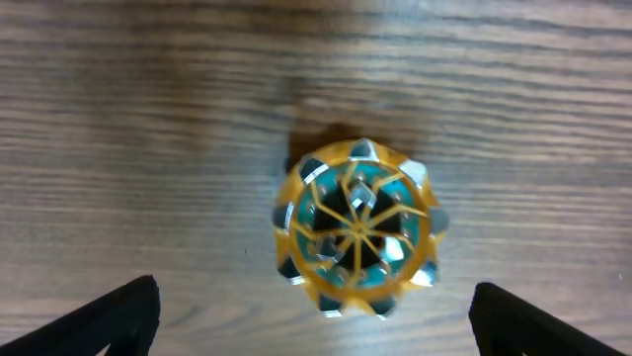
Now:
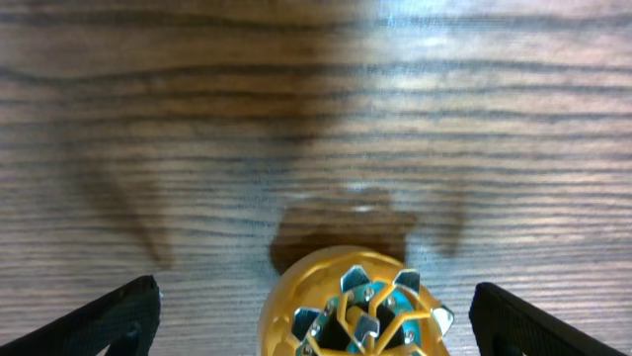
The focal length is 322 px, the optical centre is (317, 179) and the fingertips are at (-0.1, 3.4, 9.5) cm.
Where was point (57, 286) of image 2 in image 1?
[116, 170]
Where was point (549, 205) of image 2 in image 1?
[569, 124]
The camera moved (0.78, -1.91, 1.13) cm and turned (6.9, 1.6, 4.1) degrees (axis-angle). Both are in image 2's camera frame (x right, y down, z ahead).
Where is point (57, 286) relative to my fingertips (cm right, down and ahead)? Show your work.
In image 1: (116, 170)
Lens distortion: small
Corrected for the turn = (116, 170) rotated by (-6.9, -1.6, -4.1) degrees = (103, 224)
Shift in y = 224 - 286 = -62 px
Pixels from centre = 224 - 179 = 45 px
Depth = (focal length * move down - pixels from centre * move ahead) / shift = (322 * (-1.91) - 45 * 1.13) / (-62) = (-615.02 - 50.85) / (-62) = -665.87 / (-62) = 10.7 cm
Right of the camera ≈ -8.8 cm
Down from the camera ≈ 3.6 cm
Offset = (right, down, depth) - fingertips = (-8.8, 3.6, 10.7) - (-0.1, 3.4, 9.5) = (-8.7, 0.2, 1.2) cm
Between the fingers? no
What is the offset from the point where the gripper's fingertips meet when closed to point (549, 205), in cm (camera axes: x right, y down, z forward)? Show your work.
In image 1: (569, 124)
Lens distortion: small
Corrected for the turn = (569, 124) rotated by (-6.9, -1.6, -4.1) degrees = (548, 147)
Shift in y = 147 - 205 = -58 px
Pixels from centre = 147 - 179 = -32 px
Depth = (focal length * move down - pixels from centre * move ahead) / shift = (322 * (-1.91) - (-32) * 1.13) / (-58) = (-615.02 - (-36.16)) / (-58) = -578.86 / (-58) = 10.0 cm
Right of the camera = (x - centre x) * depth / focal length = (549 - 317) * 10.0 / 322 = 7.2 cm
Down from the camera = (y - centre y) * depth / focal length = (205 - 179) * 10.0 / 322 = 0.8 cm
Offset = (right, down, depth) - fingertips = (7.2, 0.8, 10.0) - (-0.1, 3.4, 9.5) = (7.3, -2.6, 0.5) cm
Between the fingers? no
